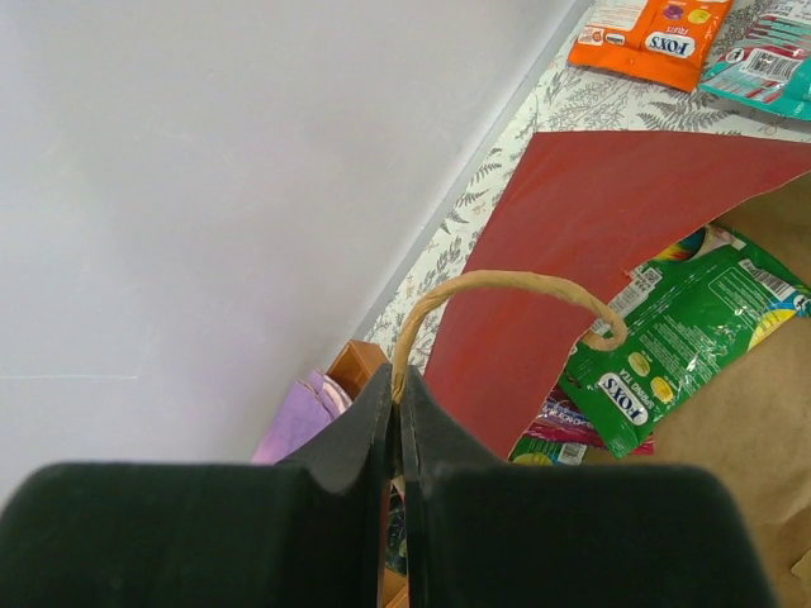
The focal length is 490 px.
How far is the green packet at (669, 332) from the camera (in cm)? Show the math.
Real size ≈ 16.4 cm
Edge pixels: (576, 404), (770, 255)
Size in pixels = √((770 - 576)² + (404 - 255)²) = 245 px
Depth = focal length × real size / size in pixels = 490 × 16.4 / 245 = 32.8 cm
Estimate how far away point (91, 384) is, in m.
0.53
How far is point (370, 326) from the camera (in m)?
0.65
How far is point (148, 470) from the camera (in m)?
0.03
